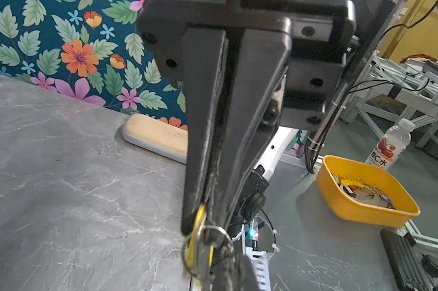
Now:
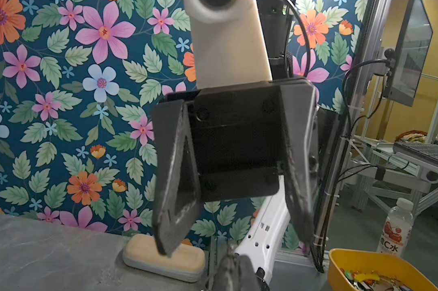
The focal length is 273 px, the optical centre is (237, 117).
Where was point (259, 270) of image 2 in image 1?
[260, 167]
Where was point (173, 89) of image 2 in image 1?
out of view
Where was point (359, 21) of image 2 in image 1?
out of view
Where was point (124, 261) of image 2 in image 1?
[123, 137]
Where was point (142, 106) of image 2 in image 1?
out of view
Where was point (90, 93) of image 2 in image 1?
out of view
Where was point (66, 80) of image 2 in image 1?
out of view
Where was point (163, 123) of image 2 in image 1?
moved
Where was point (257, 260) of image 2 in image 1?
[259, 158]
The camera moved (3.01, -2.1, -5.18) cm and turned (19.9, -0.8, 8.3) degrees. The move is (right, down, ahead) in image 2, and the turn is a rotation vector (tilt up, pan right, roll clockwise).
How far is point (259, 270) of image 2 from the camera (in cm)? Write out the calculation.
In image 1: (260, 167)
Lens distortion: small, but non-square pixels can throw off triangulation
Depth by eye ≈ 41.1 cm
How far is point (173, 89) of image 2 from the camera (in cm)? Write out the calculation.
In image 1: out of view, so can't triangulate
Depth by eye ≈ 70.0 cm
